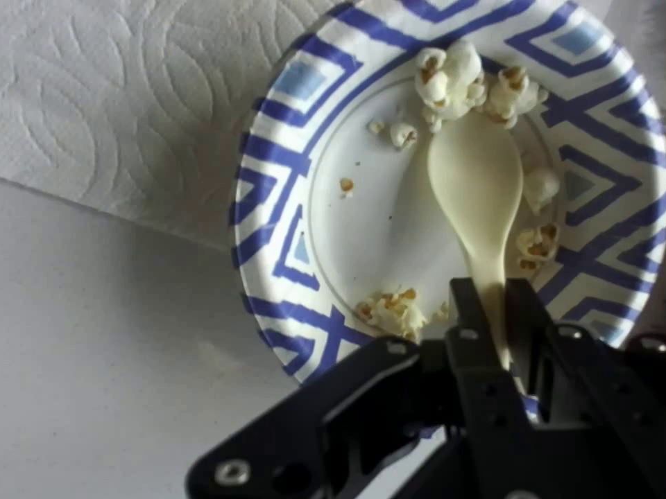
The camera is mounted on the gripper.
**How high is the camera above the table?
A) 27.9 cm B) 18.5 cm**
B

